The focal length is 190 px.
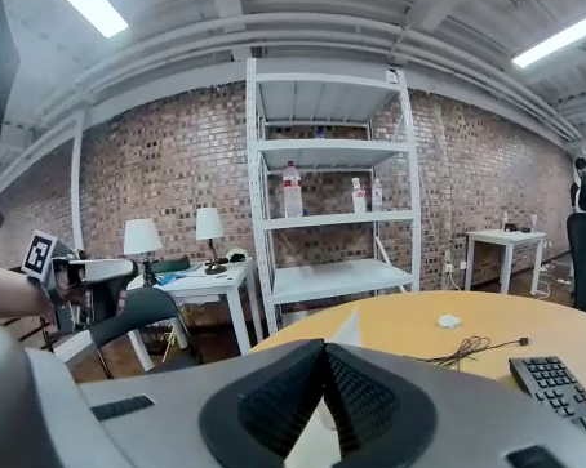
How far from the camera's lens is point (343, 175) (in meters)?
1.539

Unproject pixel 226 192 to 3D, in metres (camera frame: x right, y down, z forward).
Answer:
(-0.549, -0.339, 1.600)

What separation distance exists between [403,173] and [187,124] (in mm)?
1959

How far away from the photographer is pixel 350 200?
1.553 meters

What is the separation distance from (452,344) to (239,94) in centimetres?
206.8

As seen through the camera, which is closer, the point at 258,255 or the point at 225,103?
the point at 258,255

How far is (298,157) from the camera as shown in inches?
45.96

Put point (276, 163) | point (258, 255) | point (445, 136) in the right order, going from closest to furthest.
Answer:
1. point (258, 255)
2. point (276, 163)
3. point (445, 136)

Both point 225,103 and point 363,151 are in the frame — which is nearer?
point 363,151

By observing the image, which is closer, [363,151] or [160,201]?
[363,151]

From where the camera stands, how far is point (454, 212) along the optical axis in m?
1.541

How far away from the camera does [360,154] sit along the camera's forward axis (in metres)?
1.080

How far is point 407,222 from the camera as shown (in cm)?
157.4

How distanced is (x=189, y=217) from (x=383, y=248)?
5.628 feet

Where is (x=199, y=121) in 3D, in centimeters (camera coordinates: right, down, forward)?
(-83.7, -97.0, 155.8)

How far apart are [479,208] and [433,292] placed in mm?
1909

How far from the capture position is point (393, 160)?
1534mm

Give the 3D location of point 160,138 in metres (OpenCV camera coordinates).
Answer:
(-1.220, -0.862, 1.579)

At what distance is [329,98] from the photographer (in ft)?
3.687

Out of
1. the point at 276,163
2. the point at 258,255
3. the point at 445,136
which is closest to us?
the point at 258,255

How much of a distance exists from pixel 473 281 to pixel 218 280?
2486 mm

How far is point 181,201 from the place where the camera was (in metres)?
1.617

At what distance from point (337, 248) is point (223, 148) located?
1.263 meters
